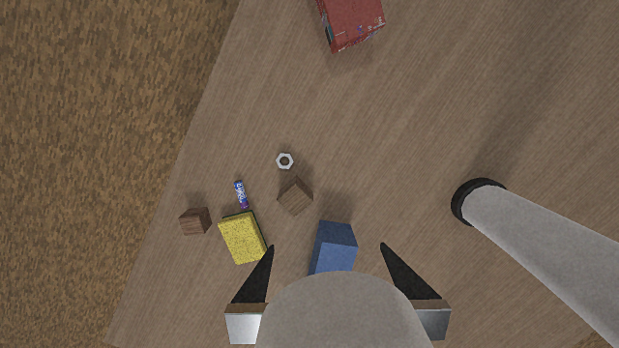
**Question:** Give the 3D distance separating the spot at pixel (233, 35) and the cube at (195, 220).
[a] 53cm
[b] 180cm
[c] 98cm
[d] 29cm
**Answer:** d

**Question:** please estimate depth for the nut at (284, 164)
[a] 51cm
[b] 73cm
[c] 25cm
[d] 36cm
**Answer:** d

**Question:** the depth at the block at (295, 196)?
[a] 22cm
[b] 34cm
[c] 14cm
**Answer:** b

